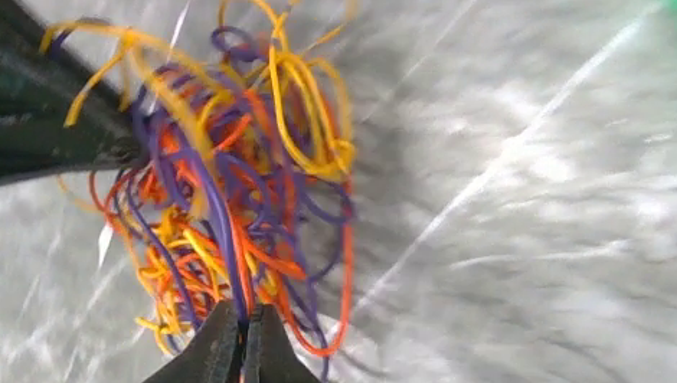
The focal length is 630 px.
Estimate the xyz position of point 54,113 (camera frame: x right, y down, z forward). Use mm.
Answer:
(-87, -24, 185)

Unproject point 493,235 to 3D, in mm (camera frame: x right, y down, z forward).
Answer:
(44, 13, 185)

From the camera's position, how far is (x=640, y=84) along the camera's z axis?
0.171 meters

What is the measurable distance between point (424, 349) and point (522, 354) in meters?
0.028

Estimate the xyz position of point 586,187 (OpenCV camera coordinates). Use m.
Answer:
(0.066, -0.001, 0.175)

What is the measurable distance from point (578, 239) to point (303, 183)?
8.2 centimetres

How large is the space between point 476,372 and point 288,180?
79 millimetres

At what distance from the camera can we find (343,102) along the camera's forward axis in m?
0.211

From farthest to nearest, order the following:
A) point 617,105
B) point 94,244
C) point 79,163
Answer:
point 94,244 > point 79,163 > point 617,105

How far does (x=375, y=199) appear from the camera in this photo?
0.665 ft

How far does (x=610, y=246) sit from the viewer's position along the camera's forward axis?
0.559ft

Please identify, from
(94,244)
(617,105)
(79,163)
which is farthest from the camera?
(94,244)

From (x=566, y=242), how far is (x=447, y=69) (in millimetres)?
62

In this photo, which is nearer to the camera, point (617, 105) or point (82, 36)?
point (617, 105)

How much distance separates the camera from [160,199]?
0.204 meters

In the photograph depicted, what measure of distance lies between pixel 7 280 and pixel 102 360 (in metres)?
0.077

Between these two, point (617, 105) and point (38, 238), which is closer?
point (617, 105)

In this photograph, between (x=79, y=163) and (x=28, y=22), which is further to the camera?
(x=79, y=163)

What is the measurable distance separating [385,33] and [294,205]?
6.2 cm

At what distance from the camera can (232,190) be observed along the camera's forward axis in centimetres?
18.3

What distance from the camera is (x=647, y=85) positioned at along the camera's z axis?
0.560 ft

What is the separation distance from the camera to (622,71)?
0.174 m

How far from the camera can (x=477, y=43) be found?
19.2 cm
